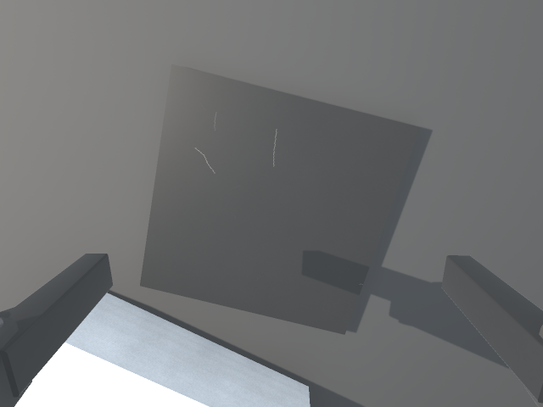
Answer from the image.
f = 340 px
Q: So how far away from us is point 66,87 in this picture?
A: approx. 14.9 centimetres
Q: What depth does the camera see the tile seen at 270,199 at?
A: approx. 15.4 centimetres
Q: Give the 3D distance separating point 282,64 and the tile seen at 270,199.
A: approx. 5.8 centimetres
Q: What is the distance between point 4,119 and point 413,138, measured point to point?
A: approx. 18.0 centimetres
